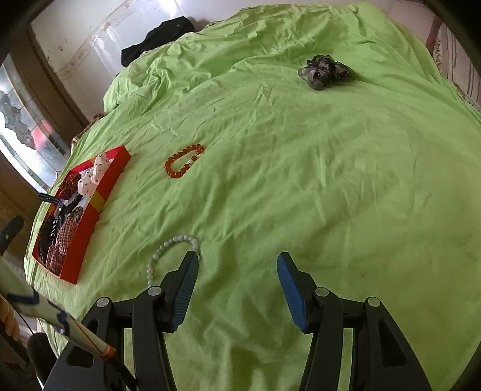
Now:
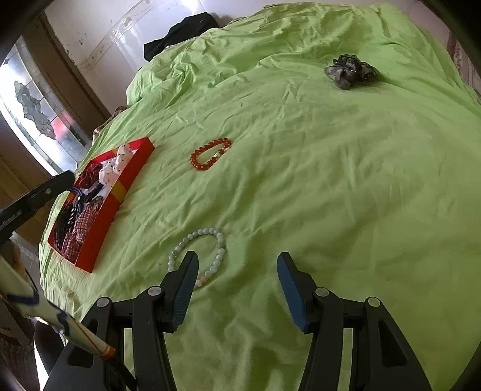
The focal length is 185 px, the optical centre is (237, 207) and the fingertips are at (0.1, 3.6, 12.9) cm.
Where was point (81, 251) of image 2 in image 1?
[65, 263]
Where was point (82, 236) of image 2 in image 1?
[65, 248]
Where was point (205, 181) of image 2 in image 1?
[179, 189]
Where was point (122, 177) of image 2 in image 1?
[100, 187]
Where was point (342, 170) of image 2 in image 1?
[313, 171]
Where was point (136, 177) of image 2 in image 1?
[114, 186]
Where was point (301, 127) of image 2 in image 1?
[273, 130]
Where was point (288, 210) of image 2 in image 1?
[259, 214]
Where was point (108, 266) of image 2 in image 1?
[91, 277]
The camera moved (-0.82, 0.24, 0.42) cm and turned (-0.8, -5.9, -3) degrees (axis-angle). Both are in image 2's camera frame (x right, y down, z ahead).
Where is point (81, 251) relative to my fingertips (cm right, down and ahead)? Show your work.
In image 1: (65, 263)
Lens distortion: too large to triangulate
Depth ≈ 18.5 cm
Right of the camera ≈ -21.8 cm
Down from the camera ≈ 6.2 cm
From the fingertips = (right, down, depth) - fingertips = (-21.8, 6.2, 18.5) - (0.1, 3.6, 12.9) = (-21.9, 2.6, 5.6) cm
Between the fingers? no
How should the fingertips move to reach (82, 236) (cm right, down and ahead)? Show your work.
In image 1: (65, 248)
Lens distortion: too large to triangulate
Depth ≈ 19.3 cm
Right of the camera ≈ -22.1 cm
Down from the camera ≈ 4.1 cm
From the fingertips = (right, down, depth) - fingertips = (-22.1, 4.1, 19.3) - (0.1, 3.6, 12.9) = (-22.2, 0.5, 6.4) cm
Between the fingers? no
